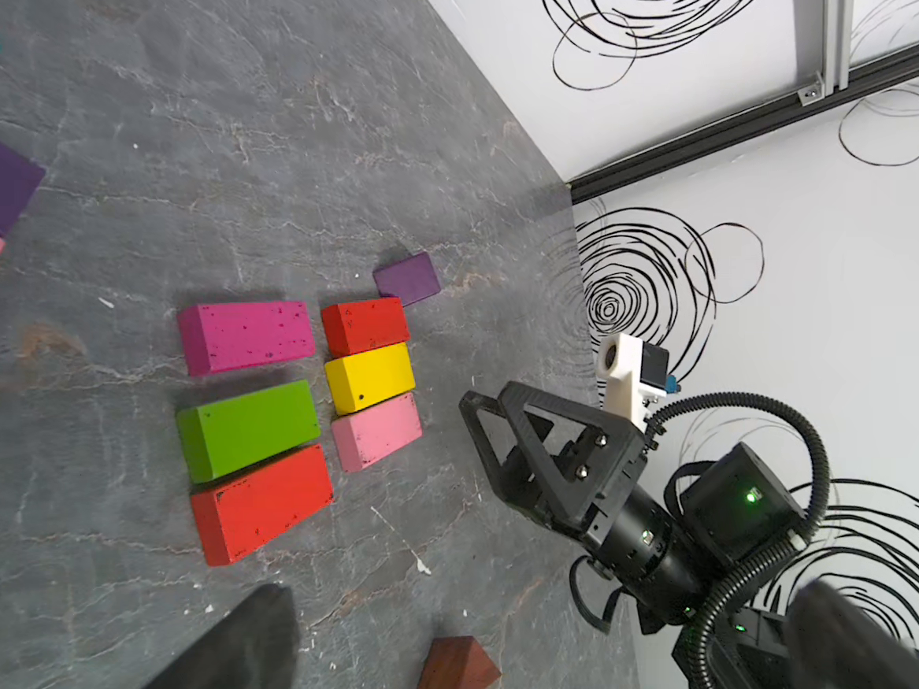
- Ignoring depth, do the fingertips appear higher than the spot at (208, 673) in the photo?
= yes
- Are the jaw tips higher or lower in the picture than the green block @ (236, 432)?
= lower
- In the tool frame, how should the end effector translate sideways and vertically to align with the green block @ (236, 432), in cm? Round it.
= left: 13 / down: 6
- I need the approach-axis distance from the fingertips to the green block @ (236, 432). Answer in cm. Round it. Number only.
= 12
